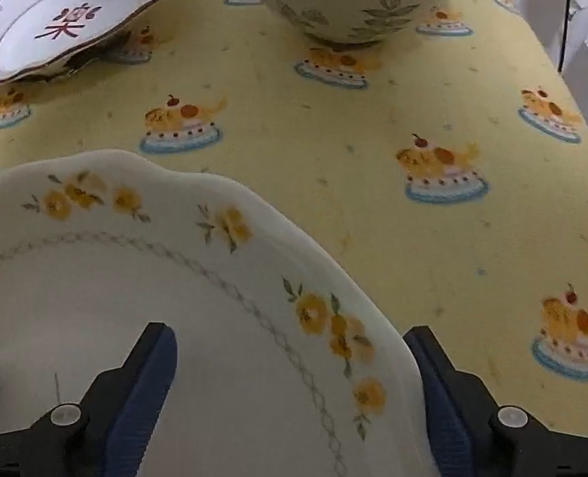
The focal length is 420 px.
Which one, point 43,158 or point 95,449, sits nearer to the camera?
point 95,449

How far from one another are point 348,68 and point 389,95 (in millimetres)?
26

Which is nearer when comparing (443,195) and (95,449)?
(95,449)

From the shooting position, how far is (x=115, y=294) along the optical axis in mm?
135

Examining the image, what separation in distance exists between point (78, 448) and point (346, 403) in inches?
2.68

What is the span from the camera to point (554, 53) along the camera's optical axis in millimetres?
449

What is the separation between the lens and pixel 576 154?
173 millimetres

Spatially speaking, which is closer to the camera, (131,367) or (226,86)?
(131,367)

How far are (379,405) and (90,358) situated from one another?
3.72 inches

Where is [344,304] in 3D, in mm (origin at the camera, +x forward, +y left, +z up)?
(107, -13, -17)

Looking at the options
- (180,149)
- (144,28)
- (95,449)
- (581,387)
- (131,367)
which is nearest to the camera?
(95,449)

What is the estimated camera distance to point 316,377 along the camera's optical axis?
11.3cm

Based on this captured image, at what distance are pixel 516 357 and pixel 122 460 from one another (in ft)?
0.423

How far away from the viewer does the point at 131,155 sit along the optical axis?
0.436ft

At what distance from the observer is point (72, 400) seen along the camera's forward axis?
0.389 ft

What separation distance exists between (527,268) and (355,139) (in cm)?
9.0

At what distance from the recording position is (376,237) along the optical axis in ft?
0.504

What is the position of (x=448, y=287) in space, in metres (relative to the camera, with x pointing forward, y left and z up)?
(0.144, -0.056, -0.018)

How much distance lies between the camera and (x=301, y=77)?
0.193 meters

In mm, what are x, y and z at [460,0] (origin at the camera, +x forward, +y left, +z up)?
(231, -112, 157)

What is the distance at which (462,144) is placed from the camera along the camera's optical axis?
0.570ft

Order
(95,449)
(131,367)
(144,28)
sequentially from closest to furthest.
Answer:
(95,449) → (131,367) → (144,28)

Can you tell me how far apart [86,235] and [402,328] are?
0.115 meters
